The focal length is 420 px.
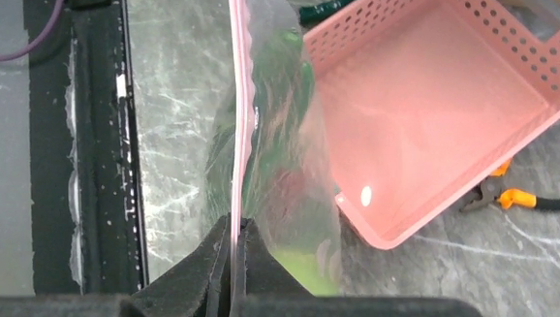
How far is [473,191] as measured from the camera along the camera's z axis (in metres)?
0.46

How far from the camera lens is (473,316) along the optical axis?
0.03 meters

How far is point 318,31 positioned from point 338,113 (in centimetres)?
10.2

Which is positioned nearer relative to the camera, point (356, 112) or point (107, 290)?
point (107, 290)

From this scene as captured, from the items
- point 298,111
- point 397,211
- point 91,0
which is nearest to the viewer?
point 298,111

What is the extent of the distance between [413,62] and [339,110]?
108 mm

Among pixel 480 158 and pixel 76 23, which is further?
pixel 76 23

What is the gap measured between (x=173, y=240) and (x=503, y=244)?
0.34 meters

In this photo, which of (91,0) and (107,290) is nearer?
(107,290)

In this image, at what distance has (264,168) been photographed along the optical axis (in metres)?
0.15

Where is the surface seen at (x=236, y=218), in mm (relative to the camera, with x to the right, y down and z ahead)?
(-13, 18, 128)

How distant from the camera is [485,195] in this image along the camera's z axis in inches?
17.78

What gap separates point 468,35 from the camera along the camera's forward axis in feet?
1.70

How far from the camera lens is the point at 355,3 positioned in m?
0.43

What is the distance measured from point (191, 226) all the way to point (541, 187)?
0.38 metres

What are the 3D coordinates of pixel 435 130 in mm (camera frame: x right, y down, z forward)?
(172, -31, 482)

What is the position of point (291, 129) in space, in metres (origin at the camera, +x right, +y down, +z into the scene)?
(0.005, -0.013, 0.188)

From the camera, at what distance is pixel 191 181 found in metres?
0.46

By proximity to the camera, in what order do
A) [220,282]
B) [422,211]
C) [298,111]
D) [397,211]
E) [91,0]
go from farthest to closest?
[91,0], [397,211], [422,211], [298,111], [220,282]

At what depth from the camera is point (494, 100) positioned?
19.43 inches

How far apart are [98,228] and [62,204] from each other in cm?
5.0

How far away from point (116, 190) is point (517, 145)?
404 mm

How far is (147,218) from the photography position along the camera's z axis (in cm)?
45.0
